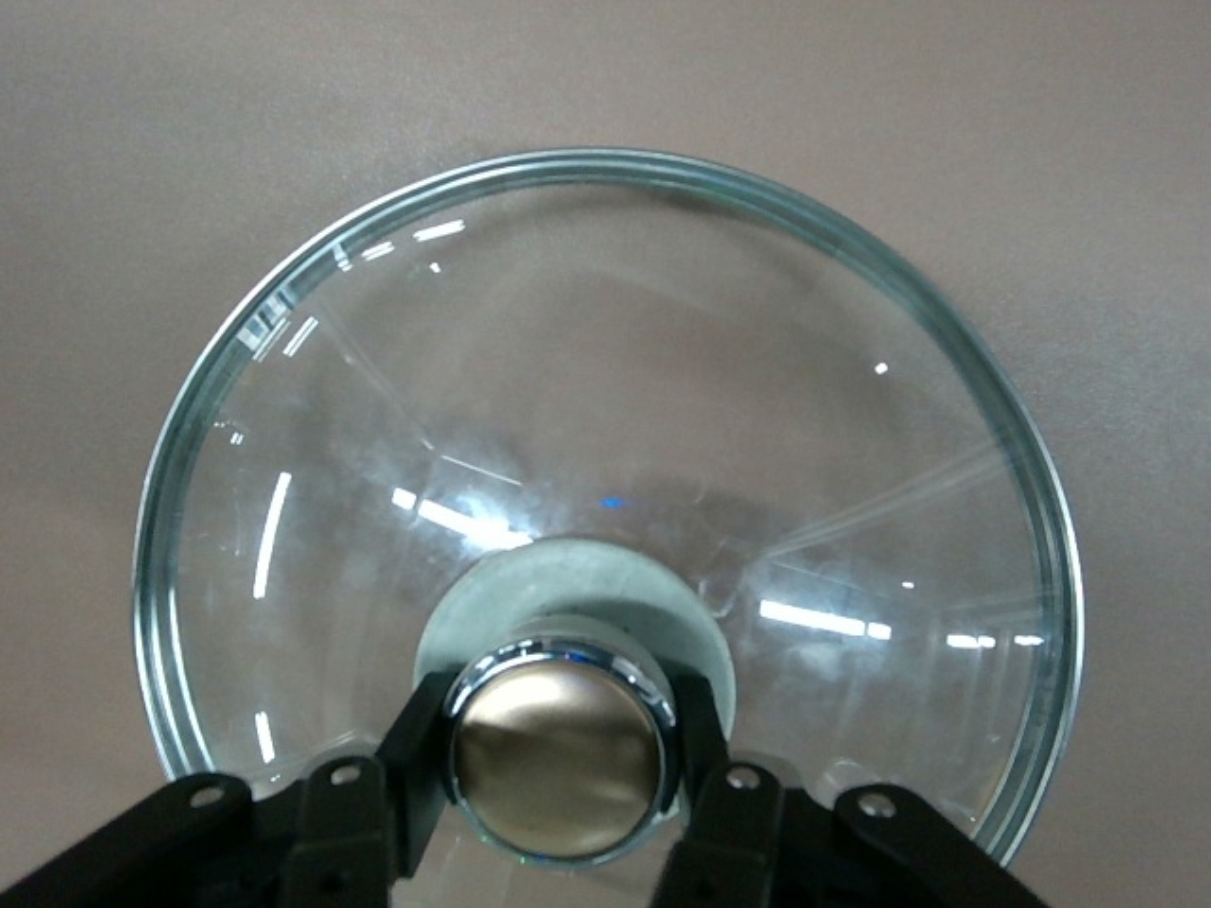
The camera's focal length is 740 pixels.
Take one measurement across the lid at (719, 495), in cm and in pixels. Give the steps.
Real span ~ 22.3 cm
Edges: (157, 446), (1069, 527)
Span in the image = sqrt((1069 - 157)**2 + (527 - 446)**2) = 916 px
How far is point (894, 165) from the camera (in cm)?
20.2
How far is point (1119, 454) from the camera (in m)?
0.217
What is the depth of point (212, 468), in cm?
20.9
